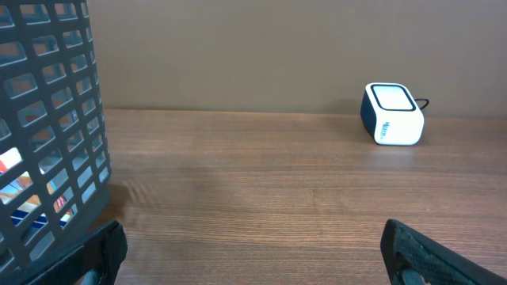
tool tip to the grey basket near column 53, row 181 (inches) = 9.4
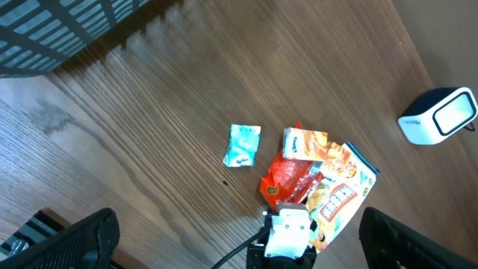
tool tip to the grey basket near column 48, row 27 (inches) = 9.0
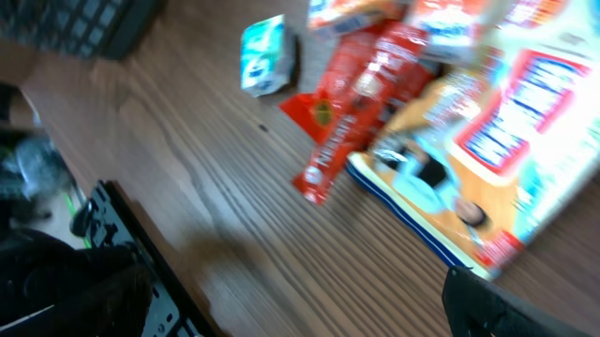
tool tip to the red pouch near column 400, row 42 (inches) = 7.7
